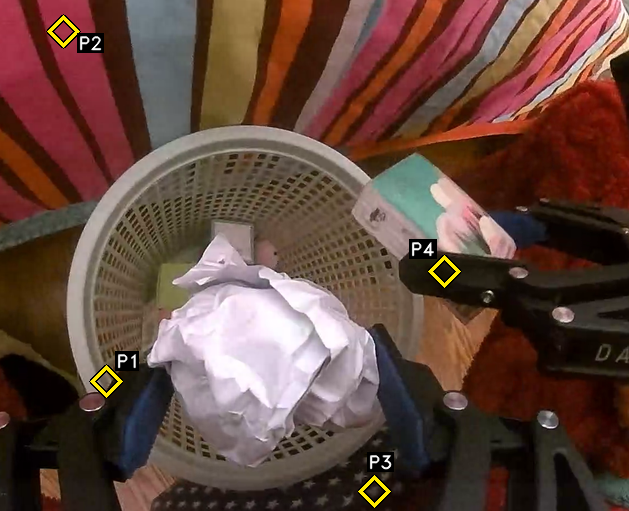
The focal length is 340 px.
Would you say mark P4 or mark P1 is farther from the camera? mark P1
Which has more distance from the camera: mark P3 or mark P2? mark P3
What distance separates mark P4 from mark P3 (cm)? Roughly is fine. 16
